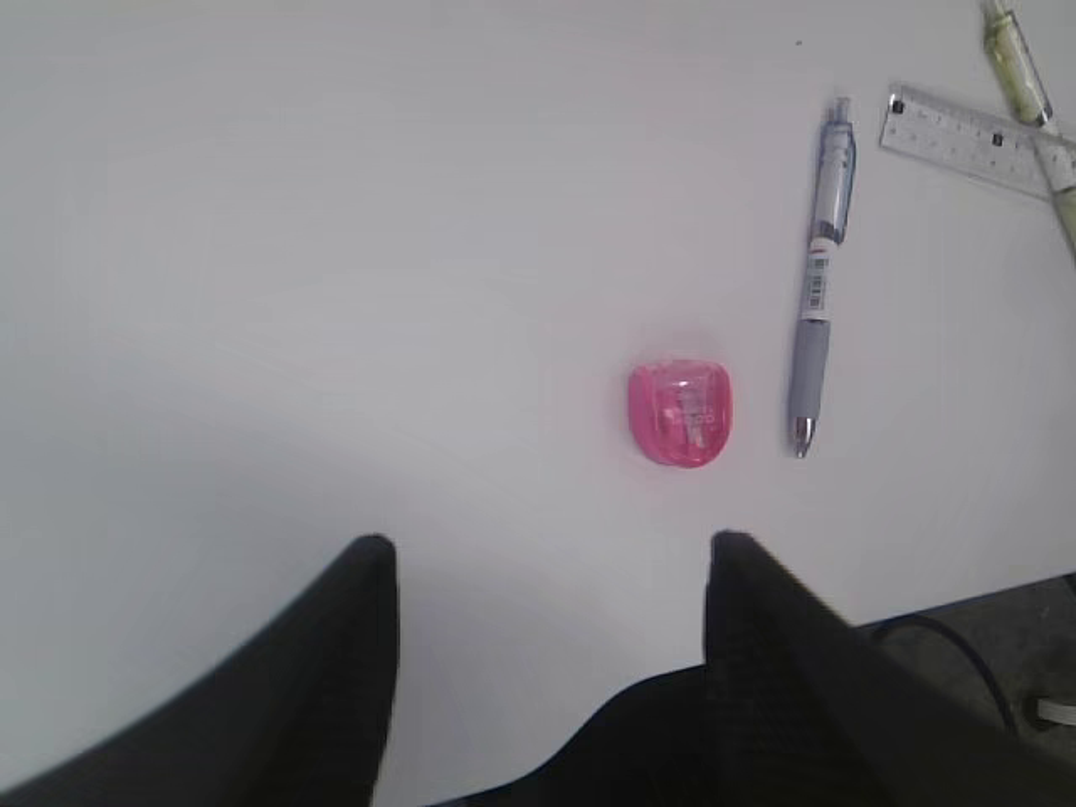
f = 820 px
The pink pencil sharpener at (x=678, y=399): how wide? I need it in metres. 0.038 metres
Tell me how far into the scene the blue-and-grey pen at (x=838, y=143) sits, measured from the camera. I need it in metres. 0.341 metres
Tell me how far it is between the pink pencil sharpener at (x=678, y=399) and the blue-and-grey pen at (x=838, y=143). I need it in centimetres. 13.0 centimetres
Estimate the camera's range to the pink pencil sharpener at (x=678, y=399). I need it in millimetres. 306 millimetres
